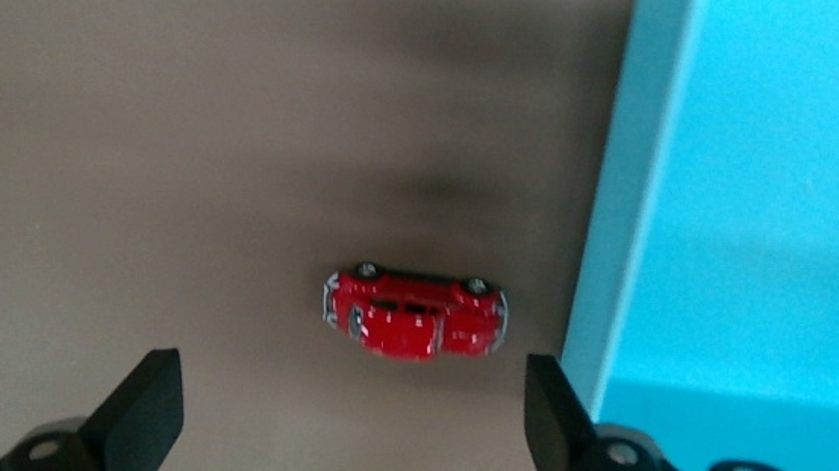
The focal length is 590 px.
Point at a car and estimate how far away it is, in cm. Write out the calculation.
Position in the image: (409, 315)
Endpoints: (323, 301), (506, 327)
Size in the image = √((506 - 323)² + (327 - 301)²) = 185 px
True size ≈ 11.6 cm
Depth = focal length · true size / size in the image = 590 · 11.6 / 185 = 37.0 cm
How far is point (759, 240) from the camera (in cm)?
34.1
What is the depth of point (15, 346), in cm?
43.5
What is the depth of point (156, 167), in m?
0.367
